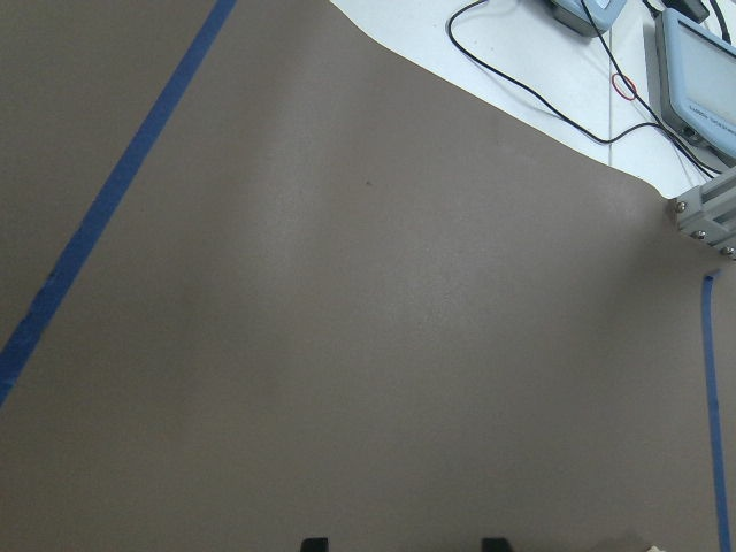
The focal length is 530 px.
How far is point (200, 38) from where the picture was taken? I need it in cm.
31.3
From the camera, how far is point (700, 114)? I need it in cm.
68.1
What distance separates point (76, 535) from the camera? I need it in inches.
7.9
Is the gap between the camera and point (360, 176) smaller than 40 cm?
Yes
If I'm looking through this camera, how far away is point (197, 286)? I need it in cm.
25.6
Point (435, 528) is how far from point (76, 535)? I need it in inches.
6.1
